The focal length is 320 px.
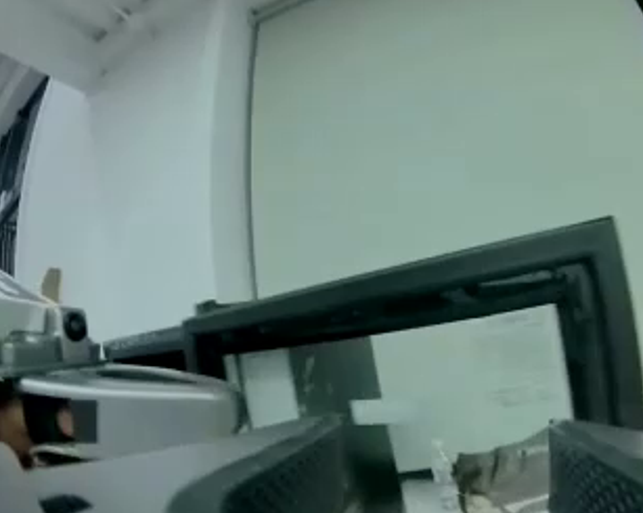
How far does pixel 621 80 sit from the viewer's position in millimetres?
723

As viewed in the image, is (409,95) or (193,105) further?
(193,105)

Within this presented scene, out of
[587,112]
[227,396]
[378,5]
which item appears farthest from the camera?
[378,5]

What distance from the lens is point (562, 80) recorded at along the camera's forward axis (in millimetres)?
830

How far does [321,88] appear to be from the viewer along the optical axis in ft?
4.130

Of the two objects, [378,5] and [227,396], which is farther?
[378,5]

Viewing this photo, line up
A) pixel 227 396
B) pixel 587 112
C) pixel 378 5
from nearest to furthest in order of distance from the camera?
pixel 227 396
pixel 587 112
pixel 378 5

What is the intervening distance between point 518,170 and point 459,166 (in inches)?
7.92

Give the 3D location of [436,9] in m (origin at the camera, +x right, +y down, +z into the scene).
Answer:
(0.404, -1.063, 1.087)

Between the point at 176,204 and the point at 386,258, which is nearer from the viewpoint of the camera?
the point at 386,258

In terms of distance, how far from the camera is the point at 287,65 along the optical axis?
4.475ft

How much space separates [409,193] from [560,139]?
566 mm

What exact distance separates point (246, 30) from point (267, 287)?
1270 mm

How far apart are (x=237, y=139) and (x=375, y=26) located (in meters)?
0.753

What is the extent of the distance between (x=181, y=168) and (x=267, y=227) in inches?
16.96

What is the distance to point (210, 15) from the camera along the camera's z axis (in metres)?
1.433

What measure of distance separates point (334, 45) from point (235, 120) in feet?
1.731

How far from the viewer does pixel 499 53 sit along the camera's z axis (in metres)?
0.947

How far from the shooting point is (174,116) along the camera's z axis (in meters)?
1.384

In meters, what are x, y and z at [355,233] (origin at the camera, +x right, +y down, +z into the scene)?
(0.112, -0.080, 1.104)

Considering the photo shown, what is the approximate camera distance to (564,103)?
2.696 ft

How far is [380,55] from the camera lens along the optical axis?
3.821ft

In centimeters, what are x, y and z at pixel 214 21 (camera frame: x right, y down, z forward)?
(-57.6, -107.8, 137.0)
